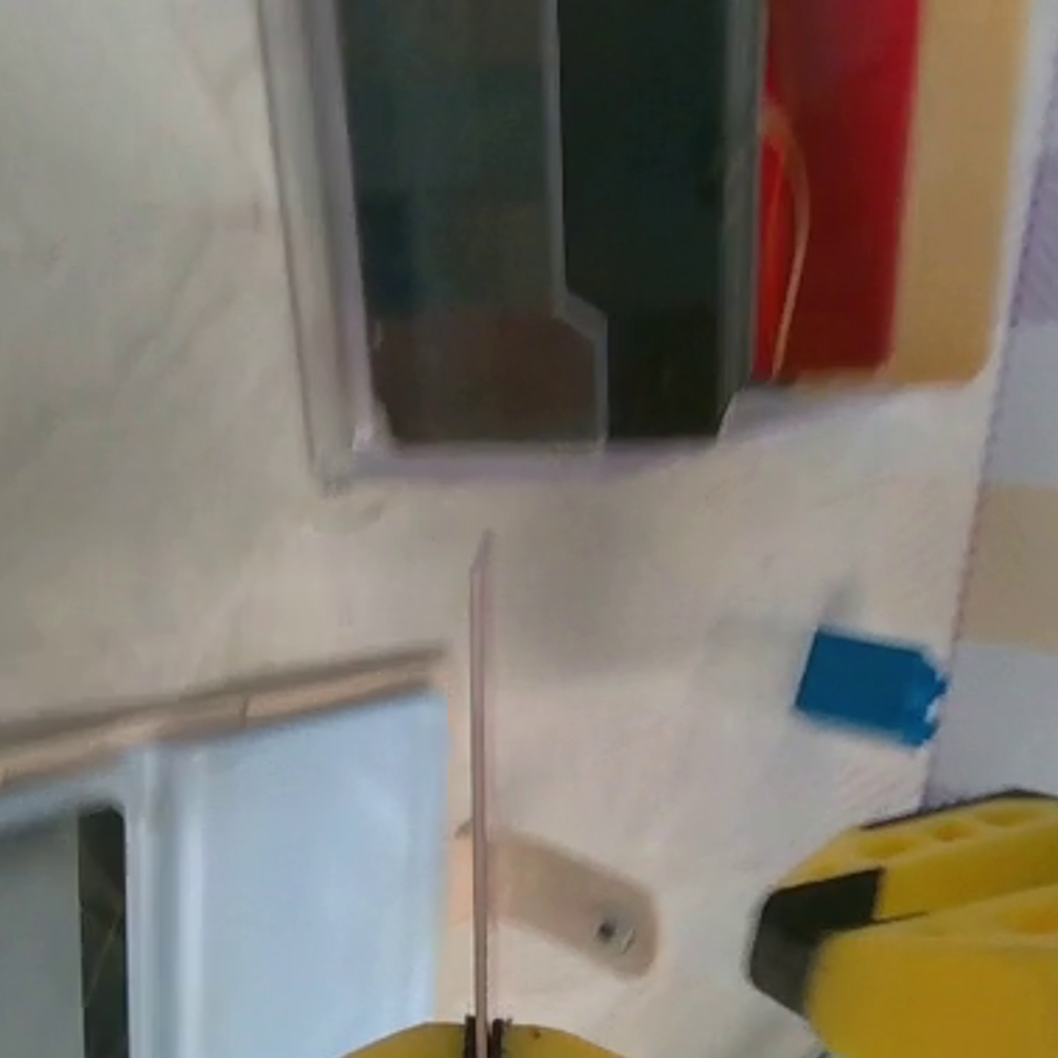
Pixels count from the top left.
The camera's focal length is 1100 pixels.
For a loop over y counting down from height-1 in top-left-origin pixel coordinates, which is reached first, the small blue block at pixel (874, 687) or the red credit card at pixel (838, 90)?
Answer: the small blue block
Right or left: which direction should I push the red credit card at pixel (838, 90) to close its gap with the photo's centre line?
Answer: left
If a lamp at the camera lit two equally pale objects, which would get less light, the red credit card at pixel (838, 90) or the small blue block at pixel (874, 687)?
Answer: the small blue block
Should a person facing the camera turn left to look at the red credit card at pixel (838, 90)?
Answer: yes
